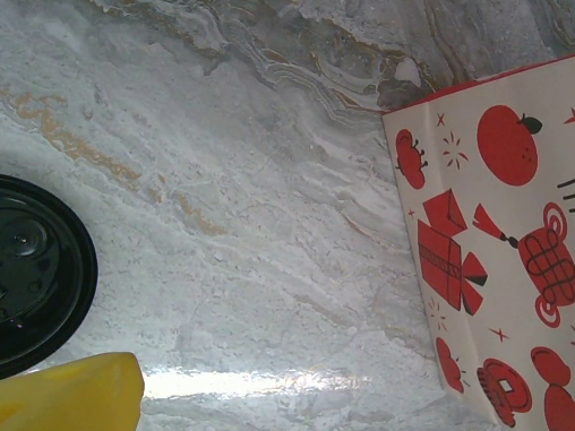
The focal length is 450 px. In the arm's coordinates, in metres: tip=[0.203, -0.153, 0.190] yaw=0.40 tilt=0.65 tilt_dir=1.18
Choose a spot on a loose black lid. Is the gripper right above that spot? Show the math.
Loose black lid: at (26, 272)
Spot straight below the gripper: (209, 268)
Error right in the picture ≈ -0.085 m
Error up in the picture ≈ 0.004 m
Picture right, in the arm's axes = (cos(yaw), sin(yaw)) = (cos(0.40), sin(0.40)) = (0.921, 0.389)
Picture up, in the arm's axes = (-sin(yaw), cos(yaw)) = (-0.389, 0.921)
Move = error right * picture right + error up * picture up = -0.085 * (0.921, 0.389) + 0.004 * (-0.389, 0.921) = (-0.080, -0.029) m
Target = tip + move = (0.203, -0.153) + (-0.080, -0.029) = (0.123, -0.182) m
Length of the move = sqrt((-0.080)^2 + (-0.029)^2) = 0.085 m
Lined up (within 0.02 m)? 0.085 >= 0.02, so no
